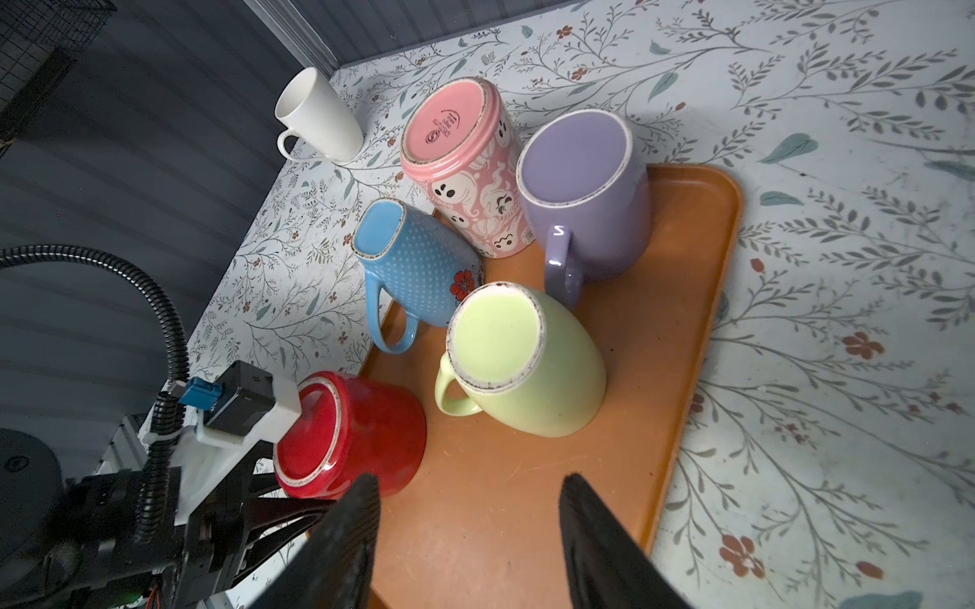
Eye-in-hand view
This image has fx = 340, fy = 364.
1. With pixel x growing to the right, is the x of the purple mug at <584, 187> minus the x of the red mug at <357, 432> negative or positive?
positive
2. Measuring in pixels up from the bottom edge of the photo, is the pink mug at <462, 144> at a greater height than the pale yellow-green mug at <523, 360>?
yes
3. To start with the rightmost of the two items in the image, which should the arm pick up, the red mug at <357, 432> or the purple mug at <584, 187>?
the purple mug
